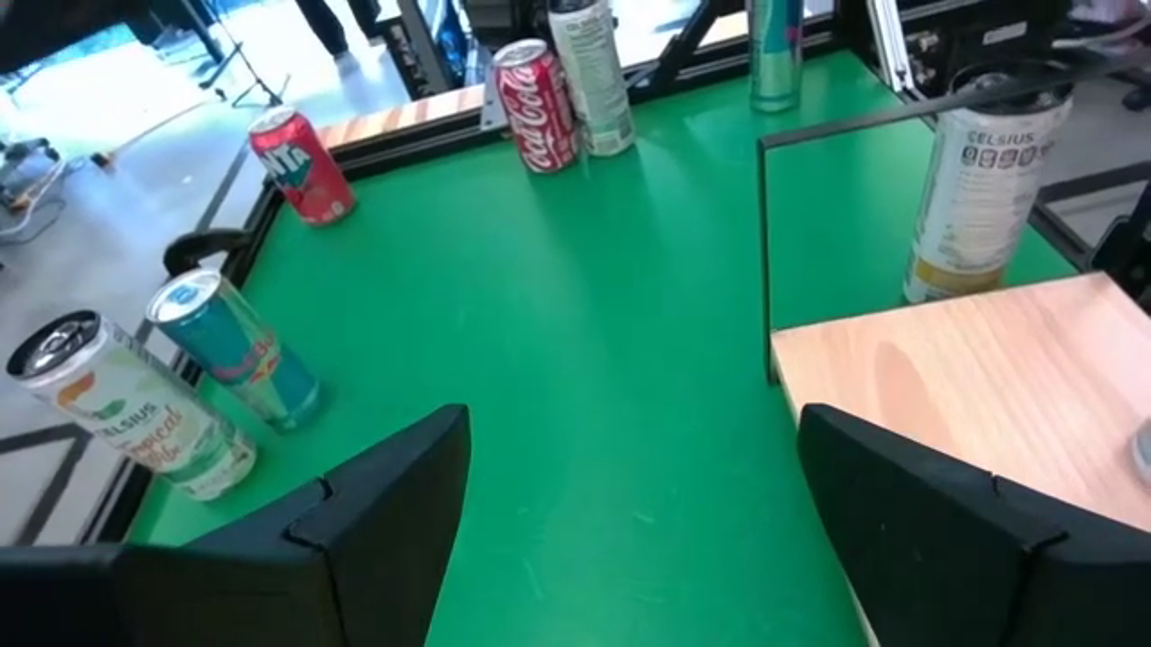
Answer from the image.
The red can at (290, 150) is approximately 67mm in width.
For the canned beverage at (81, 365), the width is 58mm.
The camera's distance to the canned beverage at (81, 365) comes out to 337mm.
